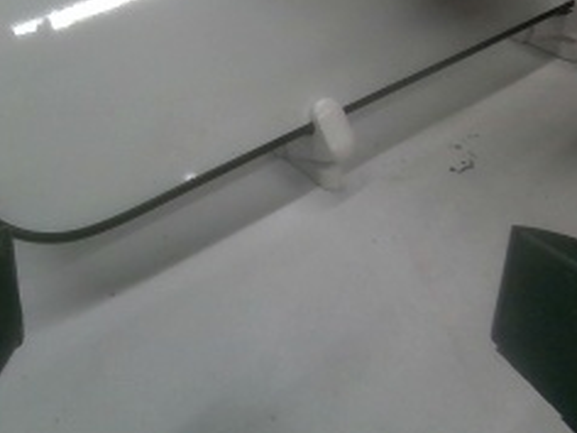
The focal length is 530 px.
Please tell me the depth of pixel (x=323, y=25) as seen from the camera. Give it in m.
around 0.195 m
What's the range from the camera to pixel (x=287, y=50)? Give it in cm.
around 18.7 cm
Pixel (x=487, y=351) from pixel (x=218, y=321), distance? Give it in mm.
around 80 mm
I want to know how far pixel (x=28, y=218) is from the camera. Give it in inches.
around 5.5 in
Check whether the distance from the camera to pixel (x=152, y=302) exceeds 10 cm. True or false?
true
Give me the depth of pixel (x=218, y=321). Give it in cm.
around 16.4 cm
